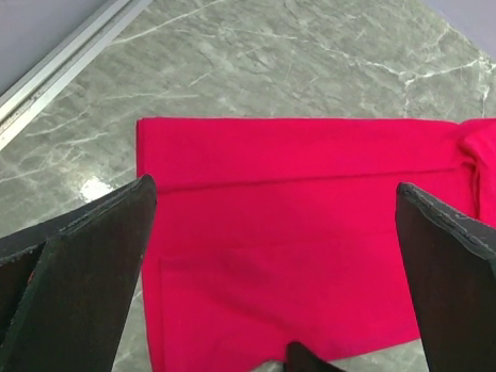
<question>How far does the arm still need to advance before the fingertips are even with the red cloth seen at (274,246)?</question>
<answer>108 millimetres</answer>
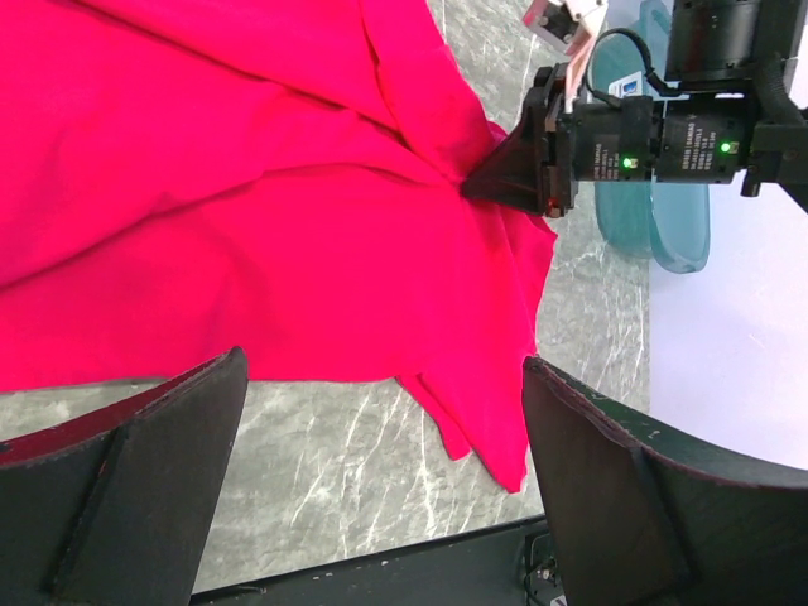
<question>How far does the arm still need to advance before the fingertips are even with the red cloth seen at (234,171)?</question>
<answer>166 millimetres</answer>
